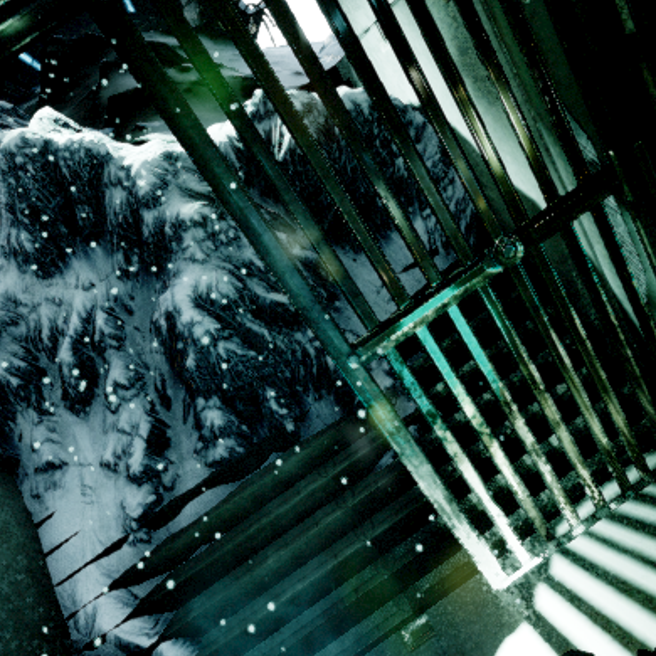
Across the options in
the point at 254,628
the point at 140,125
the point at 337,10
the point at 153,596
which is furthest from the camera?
the point at 140,125

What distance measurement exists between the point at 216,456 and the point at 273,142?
1982 millimetres

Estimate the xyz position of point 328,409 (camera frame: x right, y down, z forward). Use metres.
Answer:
(0.01, 0.51, 3.37)

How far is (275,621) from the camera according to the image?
2.99 m

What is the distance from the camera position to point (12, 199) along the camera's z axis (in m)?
3.43

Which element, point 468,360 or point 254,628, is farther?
point 468,360

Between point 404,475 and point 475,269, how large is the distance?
1445 mm

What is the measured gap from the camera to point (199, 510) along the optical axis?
3353mm

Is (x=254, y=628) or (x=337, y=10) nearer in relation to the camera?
(x=337, y=10)

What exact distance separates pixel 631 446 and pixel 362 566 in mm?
1562

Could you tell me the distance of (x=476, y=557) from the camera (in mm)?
2554

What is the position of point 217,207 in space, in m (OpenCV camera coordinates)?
(-0.65, -0.72, 3.26)

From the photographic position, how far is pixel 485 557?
2530 mm

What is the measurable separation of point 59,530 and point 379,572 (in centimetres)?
208

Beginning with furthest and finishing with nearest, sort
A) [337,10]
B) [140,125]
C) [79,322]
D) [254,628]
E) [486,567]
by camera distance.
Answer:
[140,125] > [79,322] > [254,628] > [486,567] > [337,10]

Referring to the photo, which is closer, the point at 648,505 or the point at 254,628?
the point at 648,505

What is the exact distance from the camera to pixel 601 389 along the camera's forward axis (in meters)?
2.42

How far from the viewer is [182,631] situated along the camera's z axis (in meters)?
3.07

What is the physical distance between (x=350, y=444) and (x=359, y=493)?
1.03 ft

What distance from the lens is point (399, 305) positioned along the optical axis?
6.99 feet

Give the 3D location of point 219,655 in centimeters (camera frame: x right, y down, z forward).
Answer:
(-60, 183, 298)

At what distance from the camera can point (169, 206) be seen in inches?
128

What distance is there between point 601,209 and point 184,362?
237 centimetres
